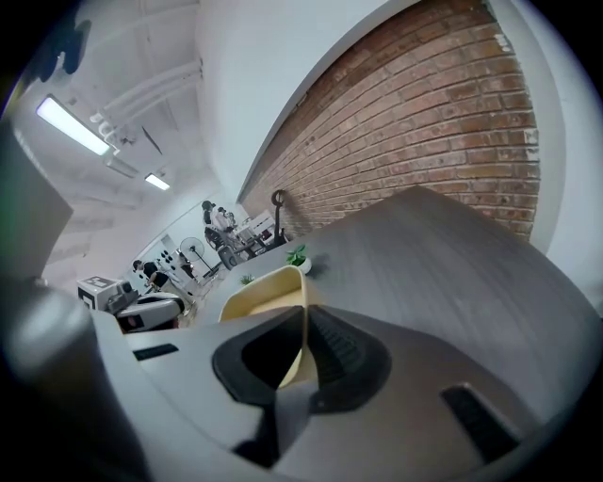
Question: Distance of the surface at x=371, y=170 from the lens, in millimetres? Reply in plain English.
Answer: The surface at x=371, y=170 sits 698 millimetres from the camera.

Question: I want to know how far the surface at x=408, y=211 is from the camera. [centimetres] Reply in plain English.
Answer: The estimated depth of the surface at x=408, y=211 from the camera is 43.2 centimetres.

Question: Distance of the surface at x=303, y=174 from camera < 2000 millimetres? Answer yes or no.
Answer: Yes.

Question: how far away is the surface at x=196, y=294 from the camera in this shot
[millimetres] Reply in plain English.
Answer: The depth of the surface at x=196, y=294 is 3393 millimetres.

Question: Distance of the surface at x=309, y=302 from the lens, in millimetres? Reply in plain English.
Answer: The surface at x=309, y=302 sits 118 millimetres from the camera.

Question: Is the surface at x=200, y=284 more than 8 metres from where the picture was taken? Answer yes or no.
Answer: No.

